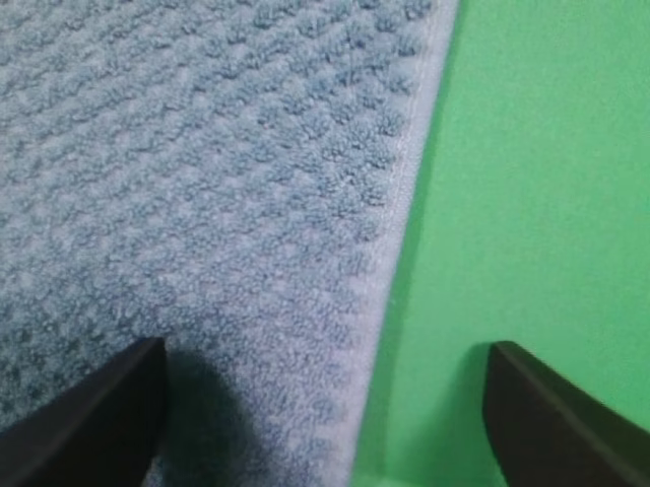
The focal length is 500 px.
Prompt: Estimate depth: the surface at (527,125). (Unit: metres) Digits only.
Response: 0.122

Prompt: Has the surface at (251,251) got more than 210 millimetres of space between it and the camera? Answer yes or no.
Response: No

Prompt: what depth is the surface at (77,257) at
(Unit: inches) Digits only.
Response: 5.0

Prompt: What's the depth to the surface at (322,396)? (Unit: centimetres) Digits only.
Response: 12.5

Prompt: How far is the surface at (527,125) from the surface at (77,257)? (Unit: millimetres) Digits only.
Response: 116

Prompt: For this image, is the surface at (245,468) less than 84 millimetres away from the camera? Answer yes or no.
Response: No

